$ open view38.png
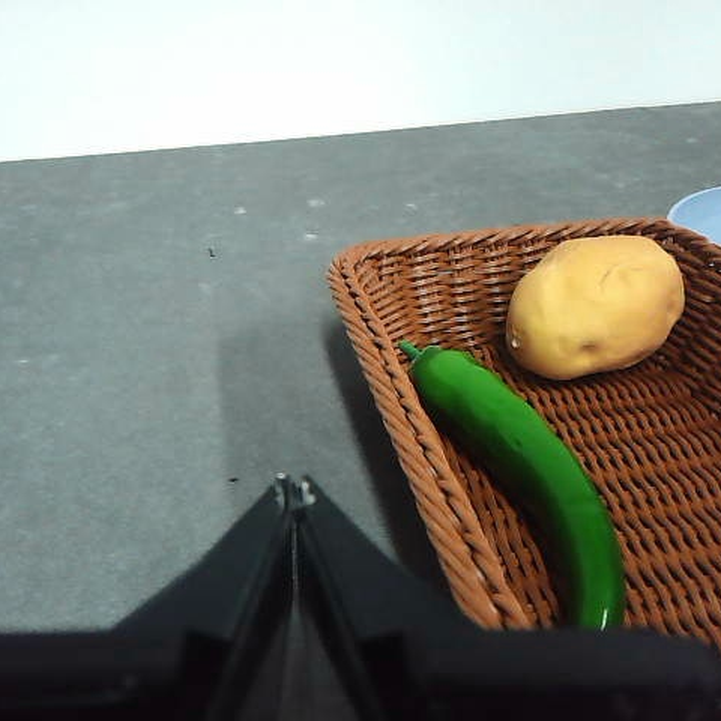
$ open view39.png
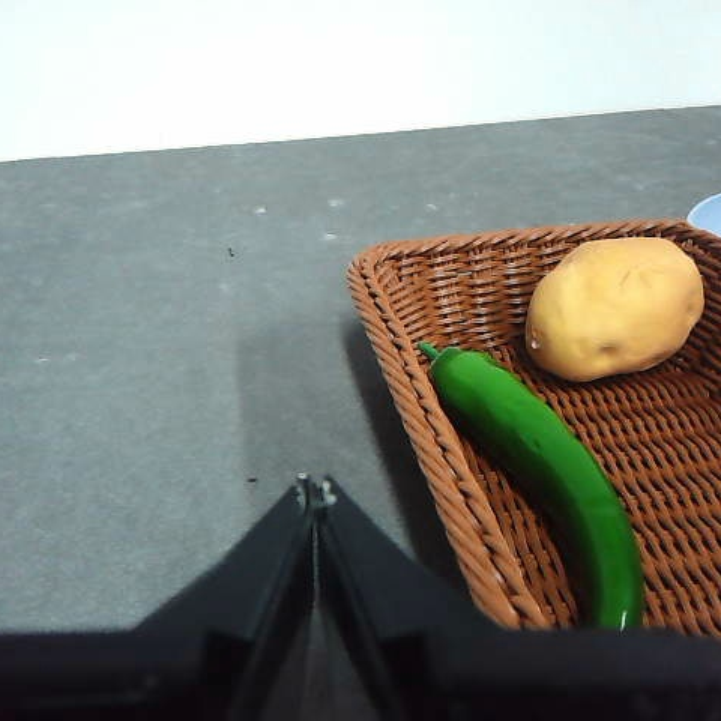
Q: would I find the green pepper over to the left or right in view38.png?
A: right
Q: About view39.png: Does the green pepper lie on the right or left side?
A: right
